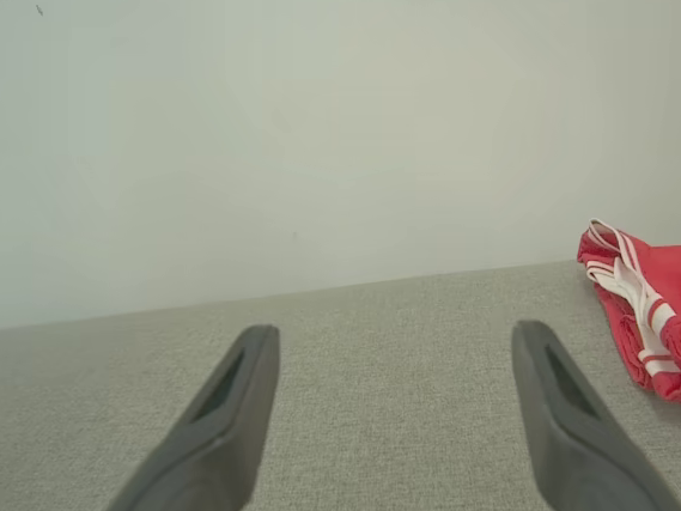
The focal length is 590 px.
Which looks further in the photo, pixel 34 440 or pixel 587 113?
pixel 587 113

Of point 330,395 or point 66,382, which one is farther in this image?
point 66,382

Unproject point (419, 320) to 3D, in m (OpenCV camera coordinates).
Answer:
(0.054, 0.043, 0.389)

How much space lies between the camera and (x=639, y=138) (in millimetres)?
550

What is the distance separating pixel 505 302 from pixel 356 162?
26.0 cm

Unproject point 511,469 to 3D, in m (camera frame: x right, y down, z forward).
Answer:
(0.076, 0.095, 0.242)

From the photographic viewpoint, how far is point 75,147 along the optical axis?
631 mm

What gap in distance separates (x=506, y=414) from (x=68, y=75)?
0.536m

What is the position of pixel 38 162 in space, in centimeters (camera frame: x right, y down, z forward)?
(-30.3, -9.2, 64.1)

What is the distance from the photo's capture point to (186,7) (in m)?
0.573

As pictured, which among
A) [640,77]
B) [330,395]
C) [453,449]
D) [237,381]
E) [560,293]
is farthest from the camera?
[640,77]

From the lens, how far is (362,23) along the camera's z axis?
55.6cm

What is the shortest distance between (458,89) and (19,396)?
0.440 metres

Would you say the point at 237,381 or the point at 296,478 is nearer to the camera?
the point at 237,381

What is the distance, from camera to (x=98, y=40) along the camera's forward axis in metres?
0.594

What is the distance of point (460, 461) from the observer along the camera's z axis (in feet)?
0.829

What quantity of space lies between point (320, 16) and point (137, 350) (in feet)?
1.112

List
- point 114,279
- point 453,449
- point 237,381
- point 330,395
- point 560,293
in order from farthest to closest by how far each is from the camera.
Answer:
point 114,279 > point 560,293 > point 330,395 > point 453,449 > point 237,381

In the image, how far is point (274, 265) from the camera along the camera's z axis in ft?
2.124

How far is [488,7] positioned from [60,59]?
405 millimetres

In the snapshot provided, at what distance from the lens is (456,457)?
25.6 centimetres

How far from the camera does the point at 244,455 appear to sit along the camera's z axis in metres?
0.087

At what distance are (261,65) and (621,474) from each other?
1.845 feet
